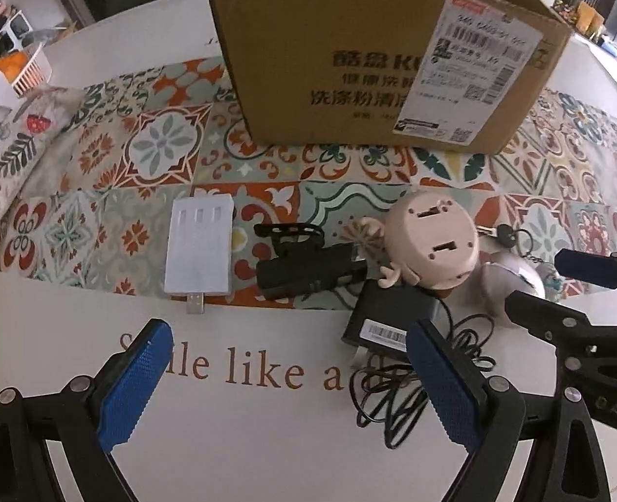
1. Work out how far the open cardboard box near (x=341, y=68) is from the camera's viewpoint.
16.8 centimetres
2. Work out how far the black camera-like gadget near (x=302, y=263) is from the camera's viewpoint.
19.0 centimetres
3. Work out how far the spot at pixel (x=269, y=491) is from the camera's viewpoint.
16.4 centimetres
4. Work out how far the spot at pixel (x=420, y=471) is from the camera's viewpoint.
16.5 centimetres
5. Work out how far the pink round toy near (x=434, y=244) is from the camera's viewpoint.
18.0 centimetres
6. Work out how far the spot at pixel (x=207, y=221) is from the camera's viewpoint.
21.3 centimetres
